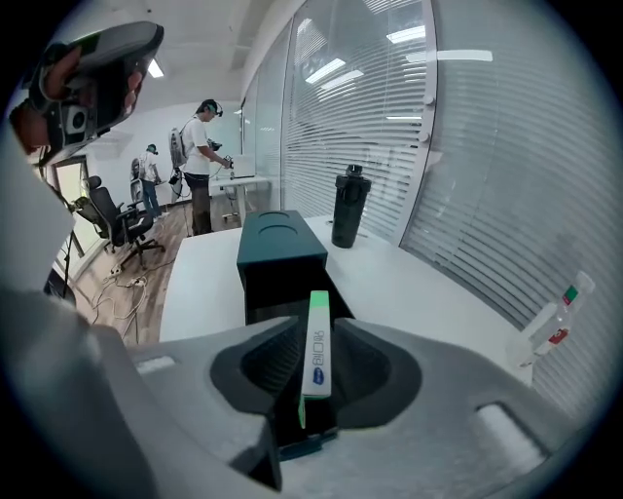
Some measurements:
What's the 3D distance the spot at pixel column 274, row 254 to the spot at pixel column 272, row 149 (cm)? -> 151.1 cm
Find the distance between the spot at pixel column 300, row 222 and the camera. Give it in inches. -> 13.9 in
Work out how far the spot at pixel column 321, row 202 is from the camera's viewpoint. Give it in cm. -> 79.0 cm
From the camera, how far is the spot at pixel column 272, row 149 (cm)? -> 130.6 cm
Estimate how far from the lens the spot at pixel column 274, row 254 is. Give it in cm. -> 23.4 cm
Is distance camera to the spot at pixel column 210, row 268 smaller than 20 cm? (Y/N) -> N
